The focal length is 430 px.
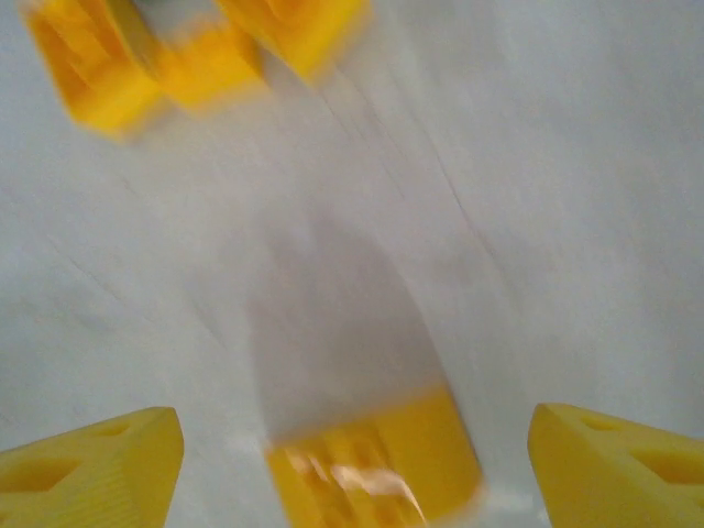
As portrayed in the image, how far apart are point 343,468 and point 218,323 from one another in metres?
0.067

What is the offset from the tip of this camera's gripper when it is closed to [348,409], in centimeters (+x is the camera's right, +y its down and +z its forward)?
(-0.1, 1.2, 4.7)

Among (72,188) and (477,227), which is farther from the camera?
(72,188)

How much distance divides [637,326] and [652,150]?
4.8 cm

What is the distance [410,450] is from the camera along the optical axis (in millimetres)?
117

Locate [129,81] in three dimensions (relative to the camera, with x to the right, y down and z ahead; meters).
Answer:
(-0.071, -0.059, 0.139)

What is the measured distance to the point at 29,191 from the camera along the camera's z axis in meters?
0.181

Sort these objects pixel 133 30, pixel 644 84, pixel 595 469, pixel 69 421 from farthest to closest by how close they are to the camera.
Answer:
pixel 69 421
pixel 133 30
pixel 644 84
pixel 595 469

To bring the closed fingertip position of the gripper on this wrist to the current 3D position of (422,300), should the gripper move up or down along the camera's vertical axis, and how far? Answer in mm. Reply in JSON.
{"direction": "up", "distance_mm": 24}

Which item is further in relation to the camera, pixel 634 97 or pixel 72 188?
pixel 72 188

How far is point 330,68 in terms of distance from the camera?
143mm

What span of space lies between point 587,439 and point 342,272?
0.280 ft

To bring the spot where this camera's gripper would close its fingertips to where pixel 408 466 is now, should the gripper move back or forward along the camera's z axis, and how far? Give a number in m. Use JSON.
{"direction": "forward", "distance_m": 0.022}

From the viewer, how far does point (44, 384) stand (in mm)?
178

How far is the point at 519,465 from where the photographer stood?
0.125 metres

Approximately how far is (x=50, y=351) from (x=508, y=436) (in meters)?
0.178

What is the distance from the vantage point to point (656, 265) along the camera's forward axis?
0.116 metres

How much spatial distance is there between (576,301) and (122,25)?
16.6 cm

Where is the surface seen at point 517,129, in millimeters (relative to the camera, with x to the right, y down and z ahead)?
(50, -40, 126)

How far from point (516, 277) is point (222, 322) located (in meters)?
0.099

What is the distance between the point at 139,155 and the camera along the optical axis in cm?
16.4

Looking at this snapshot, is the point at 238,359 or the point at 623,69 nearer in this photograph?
the point at 623,69

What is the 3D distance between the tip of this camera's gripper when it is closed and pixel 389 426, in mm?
30

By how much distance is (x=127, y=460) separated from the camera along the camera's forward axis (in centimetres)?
7.3

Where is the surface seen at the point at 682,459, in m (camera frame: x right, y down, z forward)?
(0.054, 0.031, 0.069)

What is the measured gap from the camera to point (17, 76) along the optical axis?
0.599 ft

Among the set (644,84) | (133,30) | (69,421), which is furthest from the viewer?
(69,421)
